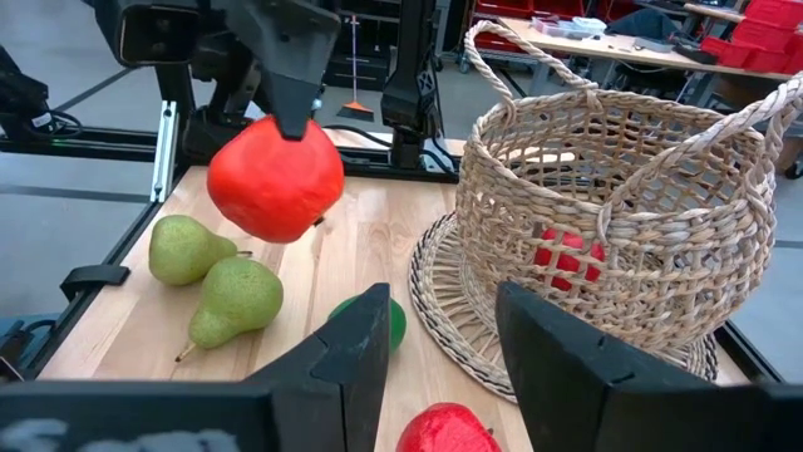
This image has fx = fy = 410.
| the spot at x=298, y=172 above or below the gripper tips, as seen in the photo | above |
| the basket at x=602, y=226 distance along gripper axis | 19 cm |
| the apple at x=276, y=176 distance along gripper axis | 11 cm |
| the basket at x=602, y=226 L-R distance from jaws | 14 cm right |
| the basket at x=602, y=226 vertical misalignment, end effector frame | 5 cm down |
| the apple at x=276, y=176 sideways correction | 8 cm left |
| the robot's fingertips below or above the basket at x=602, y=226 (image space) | below |
